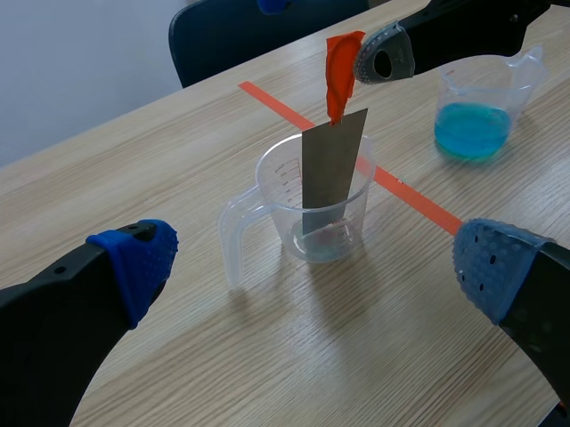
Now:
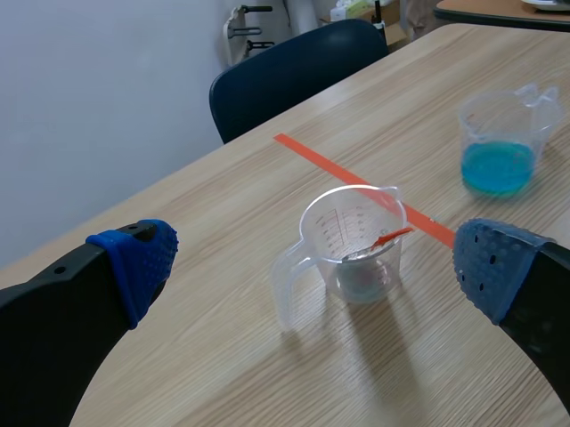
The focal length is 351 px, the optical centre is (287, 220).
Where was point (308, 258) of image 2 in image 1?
[262, 206]
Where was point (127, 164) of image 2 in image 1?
[75, 107]
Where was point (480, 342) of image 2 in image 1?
[440, 307]
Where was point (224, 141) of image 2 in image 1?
[183, 85]
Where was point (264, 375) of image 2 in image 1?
[206, 336]
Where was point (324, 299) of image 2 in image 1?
[279, 257]
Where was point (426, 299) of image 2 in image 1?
[387, 261]
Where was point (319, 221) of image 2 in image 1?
[279, 170]
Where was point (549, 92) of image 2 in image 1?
[534, 51]
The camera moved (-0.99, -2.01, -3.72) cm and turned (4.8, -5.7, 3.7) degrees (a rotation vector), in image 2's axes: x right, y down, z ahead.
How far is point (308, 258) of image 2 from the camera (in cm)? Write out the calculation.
Match in image 1: (262, 206)
Lens distortion: small
With the camera's turn undone = (262, 206) rotated by (-4.8, 5.7, -3.7) degrees = (297, 236)
Parallax in y = 236 - 258 = -22 px
Pixels from centre = 236 - 220 = 16 px
Depth = (focal length × move down - pixels from centre × move ahead) / parallax = (351 × (-2.01) - 16 × (-3.72)) / (-22) = (-705.51 - (-59.52)) / (-22) = -645.99 / (-22) = 29.4 cm
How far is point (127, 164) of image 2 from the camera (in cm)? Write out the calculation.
Match in image 1: (75, 107)
Lens distortion: small
With the camera's turn undone = (75, 107) rotated by (-4.8, 5.7, -3.7) degrees = (119, 155)
Parallax in y = 155 - 164 = -9 px, too small to triangulate
Estimated depth ≈ 100.0 cm
